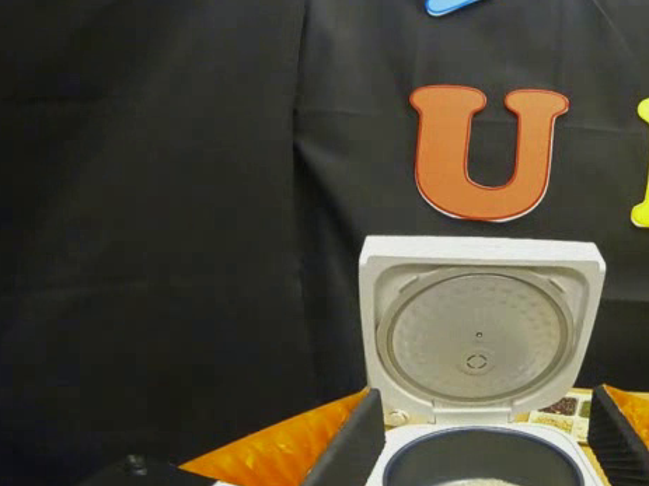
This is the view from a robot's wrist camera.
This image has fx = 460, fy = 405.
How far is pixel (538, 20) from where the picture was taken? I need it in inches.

28.1 inches.

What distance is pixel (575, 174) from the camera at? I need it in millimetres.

About 741 millimetres.

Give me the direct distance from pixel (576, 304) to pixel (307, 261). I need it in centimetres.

Roughly 69.9 centimetres.

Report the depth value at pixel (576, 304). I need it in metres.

I'd estimate 0.378 metres.

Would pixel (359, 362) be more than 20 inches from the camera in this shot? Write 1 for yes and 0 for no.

1

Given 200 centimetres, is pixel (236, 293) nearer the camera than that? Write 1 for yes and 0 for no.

1

